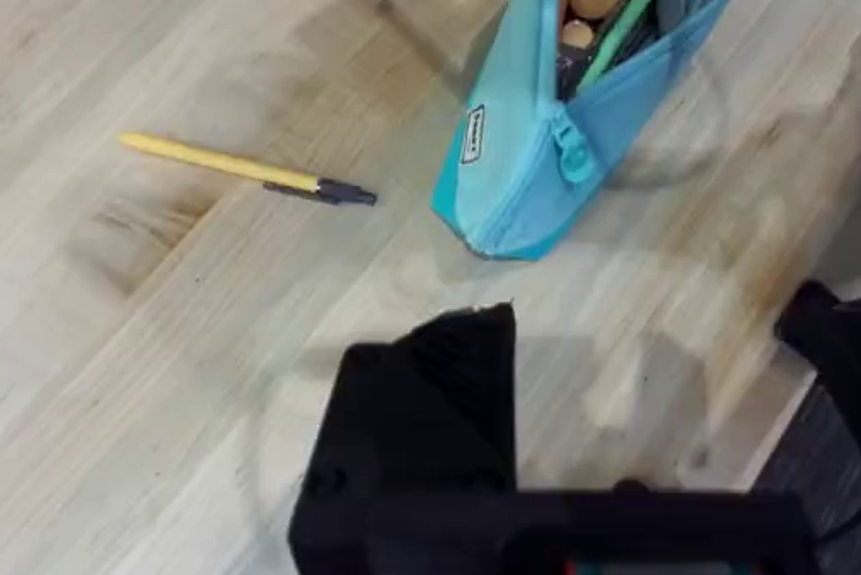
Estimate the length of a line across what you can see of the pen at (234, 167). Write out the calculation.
Actual span ≈ 14.8 cm
Endpoints: (119, 138), (375, 203)
Span in the image = √((375 - 119)² + (203 - 138)²) = 264 px
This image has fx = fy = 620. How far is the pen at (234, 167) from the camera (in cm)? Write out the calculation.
Depth = focal length · actual span / span in the image = 620 · 14.8 / 264 = 34.8 cm
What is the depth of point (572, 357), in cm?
37.8
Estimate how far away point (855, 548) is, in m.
1.23
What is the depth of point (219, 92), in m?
0.37
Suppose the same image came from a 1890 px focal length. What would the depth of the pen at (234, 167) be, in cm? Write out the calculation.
Depth = focal length · actual span / span in the image = 1890 · 14.8 / 264 = 106.0 cm
